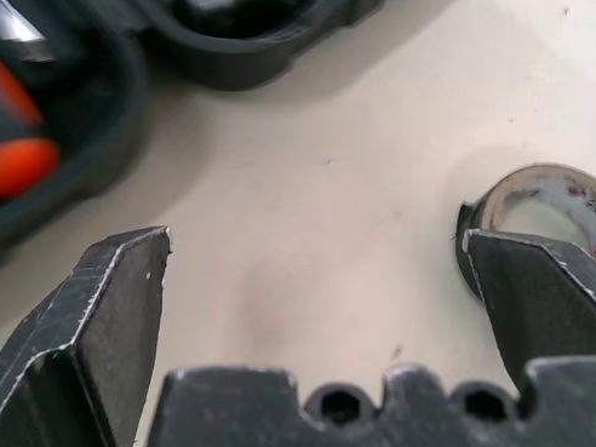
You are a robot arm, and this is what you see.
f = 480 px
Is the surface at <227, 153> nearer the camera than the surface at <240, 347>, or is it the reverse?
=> The surface at <240, 347>.
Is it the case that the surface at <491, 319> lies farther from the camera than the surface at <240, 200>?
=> No.
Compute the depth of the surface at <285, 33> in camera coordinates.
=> 6.0in.
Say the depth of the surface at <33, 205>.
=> 4.8in.
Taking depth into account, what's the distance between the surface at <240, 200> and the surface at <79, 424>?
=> 4.0in.
